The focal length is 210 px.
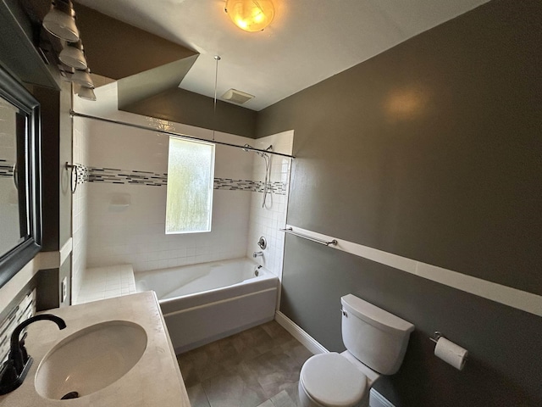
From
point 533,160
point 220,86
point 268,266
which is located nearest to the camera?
point 533,160

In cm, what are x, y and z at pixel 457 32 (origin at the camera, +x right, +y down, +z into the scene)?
(109, -100, 125)

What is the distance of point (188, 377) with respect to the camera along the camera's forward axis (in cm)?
176

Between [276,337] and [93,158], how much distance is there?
2644mm

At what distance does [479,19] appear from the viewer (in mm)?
1165

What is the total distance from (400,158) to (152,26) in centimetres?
197

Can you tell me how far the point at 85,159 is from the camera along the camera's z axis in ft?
6.60

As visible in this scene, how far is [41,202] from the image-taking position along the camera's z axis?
107 cm

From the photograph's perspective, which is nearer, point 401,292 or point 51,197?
point 51,197

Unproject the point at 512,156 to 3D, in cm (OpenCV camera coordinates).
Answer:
(120, -23, 106)

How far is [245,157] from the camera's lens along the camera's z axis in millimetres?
3064

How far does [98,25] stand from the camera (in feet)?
4.56

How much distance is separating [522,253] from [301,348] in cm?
190

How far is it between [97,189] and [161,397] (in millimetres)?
2201

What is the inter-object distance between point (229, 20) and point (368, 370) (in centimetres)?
252

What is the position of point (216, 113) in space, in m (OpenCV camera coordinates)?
(-0.72, -1.19, 2.81)

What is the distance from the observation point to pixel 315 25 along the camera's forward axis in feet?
4.58

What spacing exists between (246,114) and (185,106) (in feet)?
2.72

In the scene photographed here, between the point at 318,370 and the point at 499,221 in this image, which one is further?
the point at 318,370

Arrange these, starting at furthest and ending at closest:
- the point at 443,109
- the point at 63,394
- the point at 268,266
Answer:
the point at 268,266 → the point at 443,109 → the point at 63,394

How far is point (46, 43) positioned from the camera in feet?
3.12

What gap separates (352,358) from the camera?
5.11ft

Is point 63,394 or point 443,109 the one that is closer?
point 63,394
